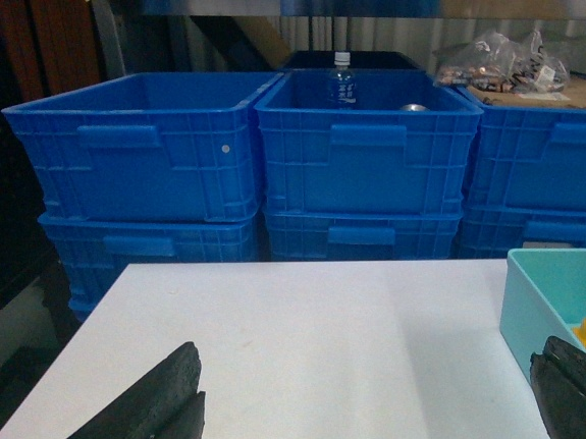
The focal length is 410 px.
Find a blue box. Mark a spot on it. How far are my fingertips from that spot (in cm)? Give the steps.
Where the fingertips would meet: pixel (371, 347), depth ≈ 10.0 cm
Blue box: pixel (153, 147), depth ≈ 53.7 cm
Forward = object depth - fingertip depth = 53.7 - 10.0 = 43.7 cm
Right of the fingertips ≈ -24.7 cm
Down from the fingertips ≈ -16.3 cm
Total distance = √(forward² + right² + down²) = √(43.7² + (-24.7)² + (-16.3)²) = 52.8 cm
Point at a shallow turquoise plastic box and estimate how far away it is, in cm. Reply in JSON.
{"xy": [555, 287], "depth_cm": 46.3}
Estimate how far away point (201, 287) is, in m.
0.555
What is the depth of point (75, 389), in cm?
40.3
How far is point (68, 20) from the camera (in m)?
0.785
